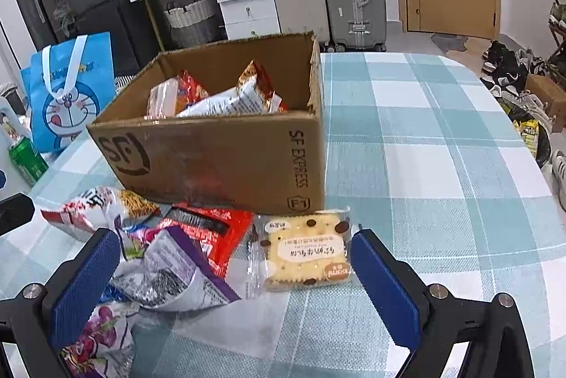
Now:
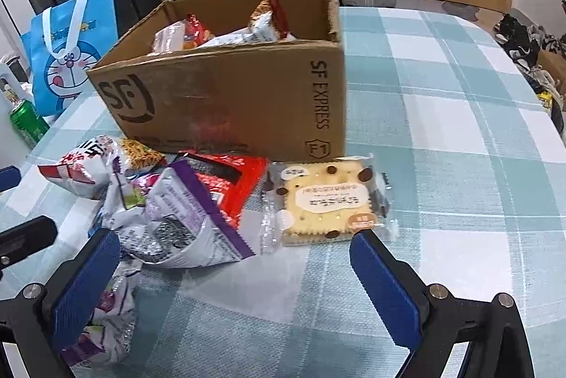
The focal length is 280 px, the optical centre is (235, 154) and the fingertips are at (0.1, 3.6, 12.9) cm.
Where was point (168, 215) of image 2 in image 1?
[163, 268]
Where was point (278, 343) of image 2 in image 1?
[261, 376]
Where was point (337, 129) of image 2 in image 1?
[316, 187]
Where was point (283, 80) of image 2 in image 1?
[265, 146]
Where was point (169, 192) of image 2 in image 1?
[164, 249]
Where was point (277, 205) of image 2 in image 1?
[261, 255]
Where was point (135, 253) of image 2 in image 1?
[134, 298]
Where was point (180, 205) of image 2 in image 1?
[174, 260]
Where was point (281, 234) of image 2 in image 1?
[264, 281]
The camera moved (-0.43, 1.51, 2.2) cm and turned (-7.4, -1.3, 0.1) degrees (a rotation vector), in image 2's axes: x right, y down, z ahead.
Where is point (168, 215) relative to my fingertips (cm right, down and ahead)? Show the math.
Same point in image 1: (163, 268)
Lens distortion: too large to triangulate
Estimated depth ≈ 12.8 cm
Right of the camera ≈ -3.2 cm
Down from the camera ≈ 2.9 cm
From the fingertips = (right, down, depth) - fingertips = (-3.2, 2.9, 12.8) - (0.1, 3.6, 12.9) = (-3.3, -0.7, -0.1) cm
Between the fingers? maybe
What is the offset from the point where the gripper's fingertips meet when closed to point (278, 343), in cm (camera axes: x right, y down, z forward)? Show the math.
Same point in image 1: (261, 376)
Lens distortion: too large to triangulate
Estimated depth ≈ 13.4 cm
Right of the camera ≈ 2.5 cm
Down from the camera ≈ 10.9 cm
From the fingertips = (right, down, depth) - fingertips = (2.5, 10.9, 13.4) - (0.1, 3.6, 12.9) = (2.4, 7.3, 0.5) cm
Between the fingers? no
